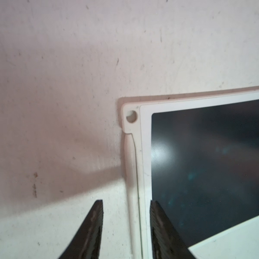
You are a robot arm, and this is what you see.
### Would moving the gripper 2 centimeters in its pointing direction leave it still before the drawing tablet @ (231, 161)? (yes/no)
Yes

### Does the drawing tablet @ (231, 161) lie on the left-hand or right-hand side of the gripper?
My answer: right.

